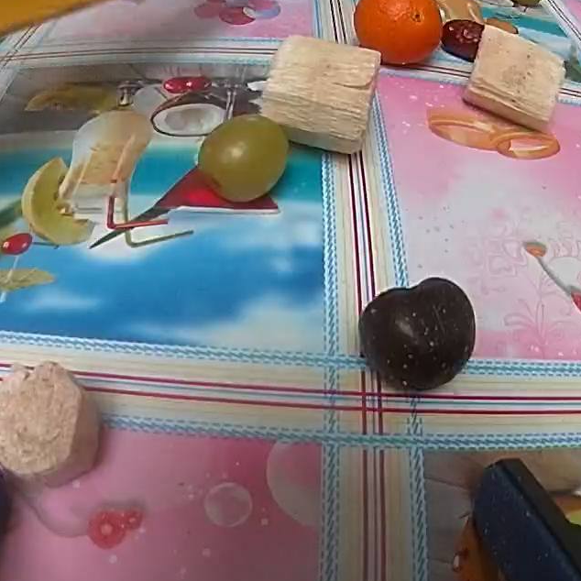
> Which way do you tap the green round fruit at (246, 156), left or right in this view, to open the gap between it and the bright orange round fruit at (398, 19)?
left
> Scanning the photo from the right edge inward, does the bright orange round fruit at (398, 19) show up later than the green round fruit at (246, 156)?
no
